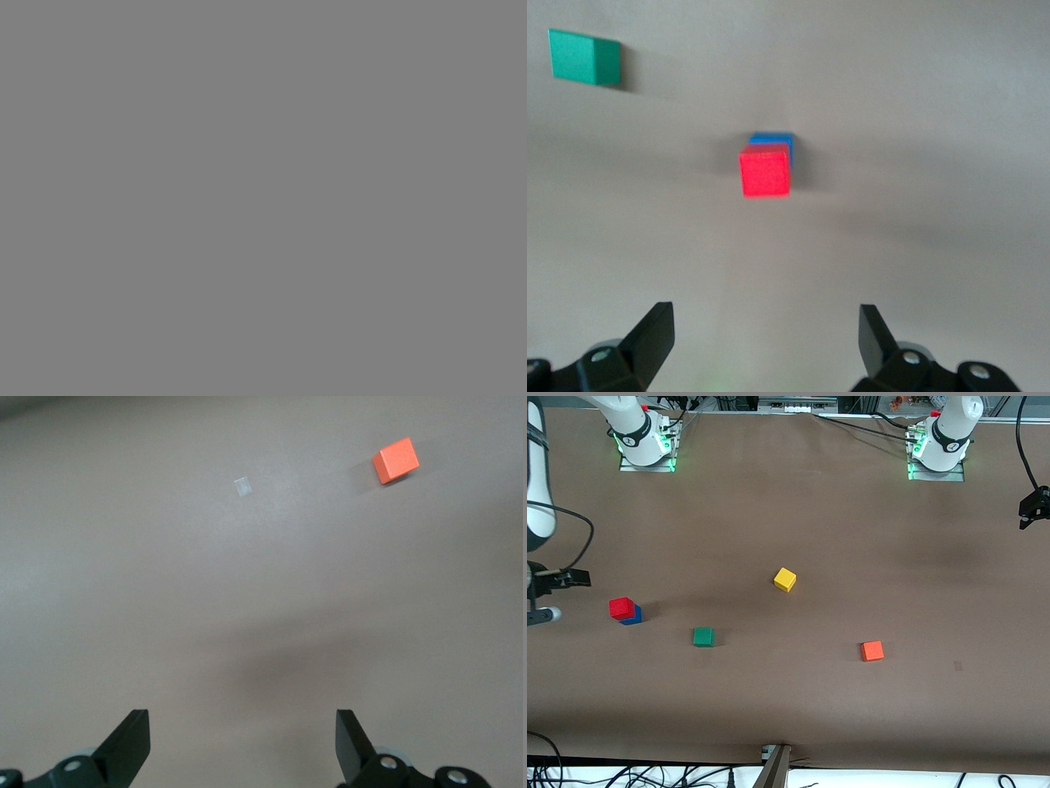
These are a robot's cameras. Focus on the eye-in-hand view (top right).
[request] depth from camera for the blue block @ column 775, row 139
[reply] approx. 385 mm
[request] From the camera's point of view, which is nearer: the point at column 1010, row 354 or the red block @ column 765, row 171?
[reply] the red block @ column 765, row 171
[request] Estimate how far from the lens the point at column 1018, row 31 is.
[reply] approx. 354 mm
[request] Tell me the distance between the camera and the point at column 1009, row 328.
[reply] approx. 510 mm
[request] In this picture, how far from the camera is the point at column 773, row 356?
[reply] approx. 557 mm
[request] At what distance from the camera does the point at column 957, row 242 appear?
[reply] approx. 456 mm
[request] How far does the blue block @ column 775, row 139 sit from the red block @ column 765, row 171?
[reply] approx. 68 mm
[request] how far away is the point at column 754, row 102 from the camera in this shot
[reply] approx. 397 mm
